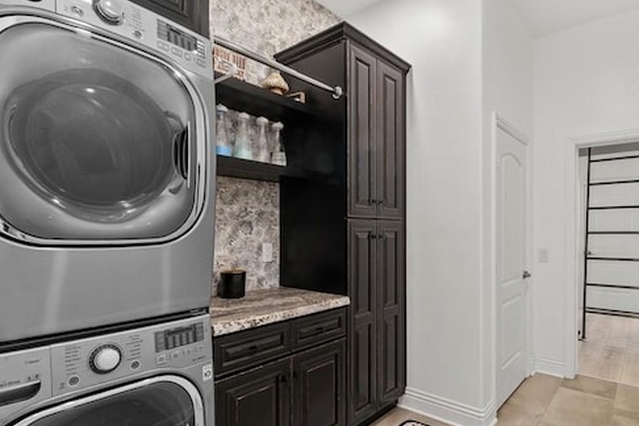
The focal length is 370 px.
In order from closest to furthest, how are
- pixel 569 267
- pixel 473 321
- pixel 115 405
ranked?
pixel 115 405, pixel 473 321, pixel 569 267

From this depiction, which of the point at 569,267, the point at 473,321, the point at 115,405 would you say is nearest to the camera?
the point at 115,405

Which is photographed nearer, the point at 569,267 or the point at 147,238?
the point at 147,238

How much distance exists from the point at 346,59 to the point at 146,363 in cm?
193

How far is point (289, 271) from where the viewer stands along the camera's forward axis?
2537 mm

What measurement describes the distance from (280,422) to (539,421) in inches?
72.9

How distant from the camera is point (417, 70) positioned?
8.97 ft

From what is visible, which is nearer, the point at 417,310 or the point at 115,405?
the point at 115,405

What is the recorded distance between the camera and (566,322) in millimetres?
3069

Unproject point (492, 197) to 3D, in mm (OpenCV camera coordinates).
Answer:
(1182, -100, 2451)

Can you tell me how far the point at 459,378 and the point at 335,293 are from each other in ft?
3.48

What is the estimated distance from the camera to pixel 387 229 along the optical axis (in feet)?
8.28

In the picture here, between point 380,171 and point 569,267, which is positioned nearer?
point 380,171

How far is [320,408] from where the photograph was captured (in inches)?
77.0

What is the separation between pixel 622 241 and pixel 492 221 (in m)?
3.90

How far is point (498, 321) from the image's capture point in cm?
252

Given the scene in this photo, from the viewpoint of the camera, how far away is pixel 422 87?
270cm

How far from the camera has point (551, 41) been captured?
334cm

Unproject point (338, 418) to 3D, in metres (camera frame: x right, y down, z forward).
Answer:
(0.11, 1.19, 2.06)

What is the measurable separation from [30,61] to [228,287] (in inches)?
54.6

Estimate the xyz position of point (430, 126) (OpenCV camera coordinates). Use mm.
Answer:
(802, -608, 2646)

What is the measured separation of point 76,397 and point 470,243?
85.1 inches

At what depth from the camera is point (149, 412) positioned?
3.92ft
